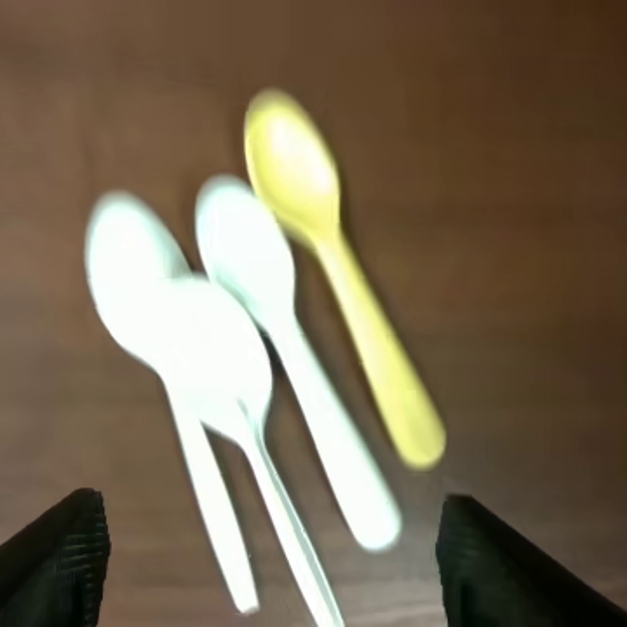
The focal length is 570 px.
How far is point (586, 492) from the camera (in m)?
0.257
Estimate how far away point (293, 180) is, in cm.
22.5
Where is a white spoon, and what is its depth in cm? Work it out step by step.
Location: (244, 246)
Opposite edges: (209, 182), (391, 546)
Apparent size = √((391 − 209)² + (546 − 182)²) = 407 px
Physical size ≈ 16.8 cm
Distance = focal length × physical size ÷ apparent size = 570 × 16.8 ÷ 407 = 23.5 cm
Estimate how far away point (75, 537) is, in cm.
8.0
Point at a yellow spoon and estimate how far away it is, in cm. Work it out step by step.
Location: (295, 176)
Opposite edges: (255, 98), (437, 461)
Apparent size = √((437 − 255)² + (461 − 98)²) = 406 px
Physical size ≈ 16.8 cm
Distance = focal length × physical size ÷ apparent size = 570 × 16.8 ÷ 406 = 23.6 cm
